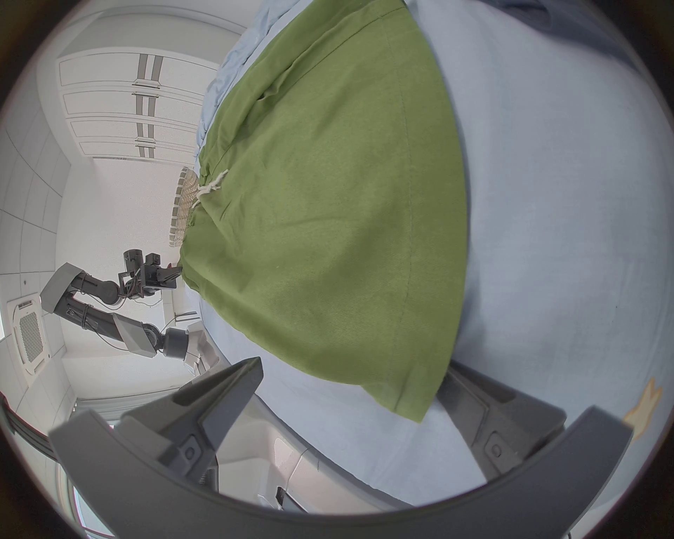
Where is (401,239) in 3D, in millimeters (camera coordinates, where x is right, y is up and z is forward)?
(27, 13, 73)

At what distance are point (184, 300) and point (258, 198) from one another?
3.477m

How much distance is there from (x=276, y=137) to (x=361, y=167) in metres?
0.101

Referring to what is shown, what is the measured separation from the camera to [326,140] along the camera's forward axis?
0.093 m

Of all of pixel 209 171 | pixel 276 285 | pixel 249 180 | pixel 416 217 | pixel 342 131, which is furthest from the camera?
pixel 209 171

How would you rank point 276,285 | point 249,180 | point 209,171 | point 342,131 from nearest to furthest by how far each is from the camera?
point 342,131, point 276,285, point 249,180, point 209,171

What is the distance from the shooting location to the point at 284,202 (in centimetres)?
12.5

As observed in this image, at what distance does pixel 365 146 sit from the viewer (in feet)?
0.254

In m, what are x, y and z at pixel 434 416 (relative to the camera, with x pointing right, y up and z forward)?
(0.047, -0.071, 0.066)

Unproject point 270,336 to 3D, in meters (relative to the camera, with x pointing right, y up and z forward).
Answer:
(-0.046, -0.047, 0.120)

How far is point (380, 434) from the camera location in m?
0.080

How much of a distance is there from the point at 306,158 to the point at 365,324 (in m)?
0.106

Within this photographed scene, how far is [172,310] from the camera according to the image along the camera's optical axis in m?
2.320

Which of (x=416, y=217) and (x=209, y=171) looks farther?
(x=209, y=171)

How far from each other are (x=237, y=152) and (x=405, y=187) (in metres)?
0.237

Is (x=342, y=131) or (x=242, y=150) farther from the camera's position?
(x=242, y=150)

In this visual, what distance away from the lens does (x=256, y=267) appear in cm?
14.9

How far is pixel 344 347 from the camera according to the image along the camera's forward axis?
9.2 cm

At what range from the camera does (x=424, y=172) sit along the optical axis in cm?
6.1

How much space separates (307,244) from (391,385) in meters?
0.090

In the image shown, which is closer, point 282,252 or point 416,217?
point 416,217

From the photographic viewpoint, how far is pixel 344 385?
0.098 m

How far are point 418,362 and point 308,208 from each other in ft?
0.334
